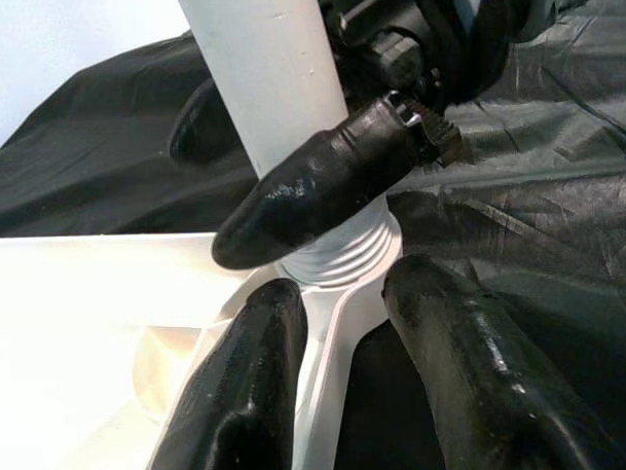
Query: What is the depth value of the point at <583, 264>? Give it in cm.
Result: Around 16.8 cm.
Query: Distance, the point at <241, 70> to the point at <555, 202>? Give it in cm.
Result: Around 15.6 cm.
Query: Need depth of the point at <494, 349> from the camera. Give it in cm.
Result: Around 6.3 cm.
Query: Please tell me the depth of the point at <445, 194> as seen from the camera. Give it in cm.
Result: Around 21.3 cm.
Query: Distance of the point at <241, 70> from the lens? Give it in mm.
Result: Around 116 mm.
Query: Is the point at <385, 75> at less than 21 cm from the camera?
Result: Yes.
